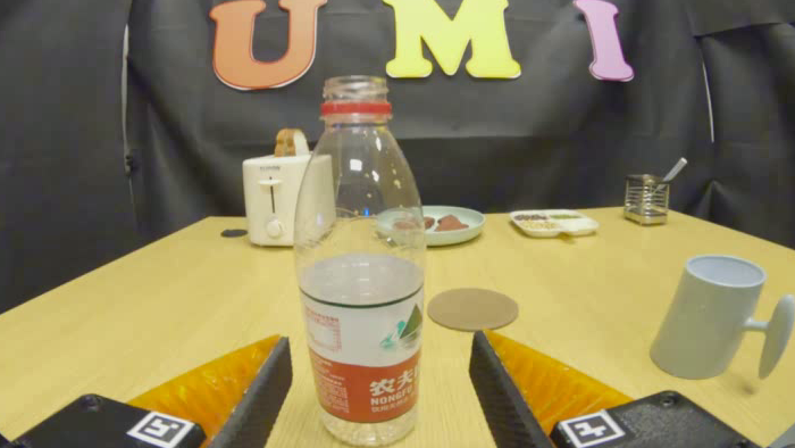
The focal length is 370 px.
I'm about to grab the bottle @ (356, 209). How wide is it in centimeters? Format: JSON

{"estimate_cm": 5.8}

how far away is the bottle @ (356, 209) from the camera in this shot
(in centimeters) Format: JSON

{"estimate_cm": 15.5}

